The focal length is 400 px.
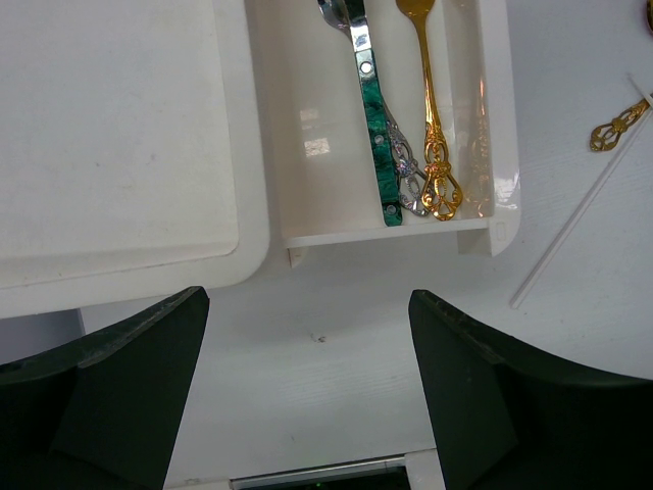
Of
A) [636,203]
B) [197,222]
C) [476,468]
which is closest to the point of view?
[476,468]

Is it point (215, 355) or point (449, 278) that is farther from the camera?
point (215, 355)

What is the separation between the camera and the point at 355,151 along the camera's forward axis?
0.269 m

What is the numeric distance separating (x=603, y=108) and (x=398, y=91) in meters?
0.264

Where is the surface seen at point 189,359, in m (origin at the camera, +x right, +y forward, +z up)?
(-0.045, 0.133, -0.036)

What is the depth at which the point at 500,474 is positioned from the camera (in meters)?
0.076

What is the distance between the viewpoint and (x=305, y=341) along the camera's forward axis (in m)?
0.441

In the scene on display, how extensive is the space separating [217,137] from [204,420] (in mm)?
373

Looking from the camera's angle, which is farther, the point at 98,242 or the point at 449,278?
the point at 449,278

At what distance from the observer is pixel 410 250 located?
1.387ft

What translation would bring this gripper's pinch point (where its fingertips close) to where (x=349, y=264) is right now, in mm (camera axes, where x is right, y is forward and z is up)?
(35, 284, 2)

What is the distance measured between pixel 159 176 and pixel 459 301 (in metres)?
0.322

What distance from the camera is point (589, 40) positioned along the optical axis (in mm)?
392

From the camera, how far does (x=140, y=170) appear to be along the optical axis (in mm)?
210

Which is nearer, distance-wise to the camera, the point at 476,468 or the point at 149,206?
the point at 476,468

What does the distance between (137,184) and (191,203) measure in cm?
3.3

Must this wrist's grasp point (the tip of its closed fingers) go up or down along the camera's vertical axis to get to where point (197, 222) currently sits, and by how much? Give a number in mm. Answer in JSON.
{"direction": "up", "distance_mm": 32}

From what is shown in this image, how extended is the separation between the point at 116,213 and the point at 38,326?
0.363 metres

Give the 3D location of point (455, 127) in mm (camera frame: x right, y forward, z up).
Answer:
(85, 253, 79)

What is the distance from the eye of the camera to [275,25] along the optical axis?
0.273 meters

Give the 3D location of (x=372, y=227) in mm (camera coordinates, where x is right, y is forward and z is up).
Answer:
(34, 270, 16)

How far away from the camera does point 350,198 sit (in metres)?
0.271

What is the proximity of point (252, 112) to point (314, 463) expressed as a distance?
1.293ft

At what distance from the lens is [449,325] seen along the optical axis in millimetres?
104

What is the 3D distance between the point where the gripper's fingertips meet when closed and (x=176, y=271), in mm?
78

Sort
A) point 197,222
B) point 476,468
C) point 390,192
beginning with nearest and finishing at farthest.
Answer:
point 476,468 < point 197,222 < point 390,192

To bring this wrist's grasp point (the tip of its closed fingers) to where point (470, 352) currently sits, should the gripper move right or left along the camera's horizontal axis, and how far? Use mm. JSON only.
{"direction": "right", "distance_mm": 39}
